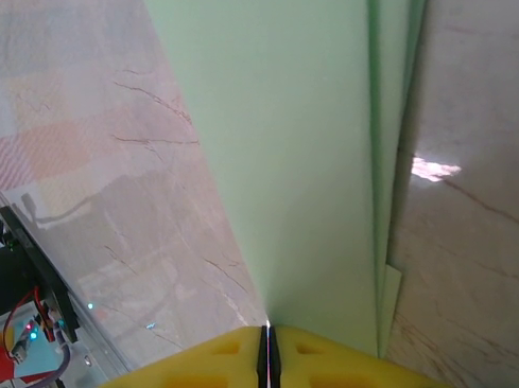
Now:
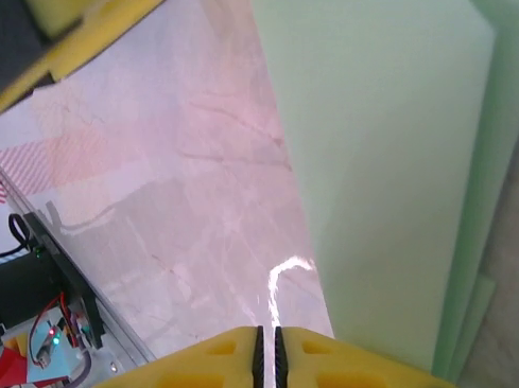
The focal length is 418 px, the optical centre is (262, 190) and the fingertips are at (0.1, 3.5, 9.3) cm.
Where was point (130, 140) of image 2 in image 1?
[73, 127]
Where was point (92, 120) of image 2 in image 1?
[40, 107]
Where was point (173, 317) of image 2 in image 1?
[139, 310]
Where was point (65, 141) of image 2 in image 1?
[25, 134]
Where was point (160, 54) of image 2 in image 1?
[84, 30]
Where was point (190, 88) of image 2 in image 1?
[112, 66]
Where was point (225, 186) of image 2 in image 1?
[153, 169]
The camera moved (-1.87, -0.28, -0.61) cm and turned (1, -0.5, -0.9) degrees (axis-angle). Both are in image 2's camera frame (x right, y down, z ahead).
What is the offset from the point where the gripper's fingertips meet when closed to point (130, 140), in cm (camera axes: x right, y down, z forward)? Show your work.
Same point in image 1: (73, 127)
Lens distortion: small
Without the rotation = (73, 127) rotated by (-1, 0.5, 0.9) degrees = (79, 132)
Disparity in x = 79 - 130 = -51 px
Pixels from centre = 79 - 262 = -183 px
Depth = (focal length * move right - pixels from centre * move ahead) / disparity = (418 * (-1.87) - (-183) * (-0.61)) / (-51) = (-781.66 - 111.63) / (-51) = -893.29 / (-51) = 17.5 cm
Right of the camera = (x - centre x) * depth / focal length = (130 - 262) * 17.5 / 418 = -5.5 cm
Down from the camera = (y - centre y) * depth / focal length = (140 - 190) * 17.5 / 418 = -2.1 cm
Offset = (right, down, depth) - fingertips = (-5.5, -2.1, 17.5) - (0.1, 3.5, 9.3) = (-5.6, -5.6, 8.2) cm
Between the fingers? no
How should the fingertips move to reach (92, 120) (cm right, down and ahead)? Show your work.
Same point in image 1: (40, 107)
Lens distortion: small
Without the rotation = (40, 107) rotated by (-1, 0.5, 0.9) degrees = (47, 112)
Disparity in x = 47 - 92 = -45 px
Pixels from centre = 47 - 262 = -215 px
Depth = (focal length * move right - pixels from centre * move ahead) / disparity = (418 * (-1.87) - (-215) * (-0.61)) / (-45) = (-781.66 - 131.15) / (-45) = -912.81 / (-45) = 20.3 cm
Right of the camera = (x - centre x) * depth / focal length = (92 - 262) * 20.3 / 418 = -8.3 cm
Down from the camera = (y - centre y) * depth / focal length = (120 - 190) * 20.3 / 418 = -3.4 cm
Offset = (right, down, depth) - fingertips = (-8.3, -3.4, 20.3) - (0.1, 3.5, 9.3) = (-8.4, -6.9, 11.0) cm
Between the fingers? no
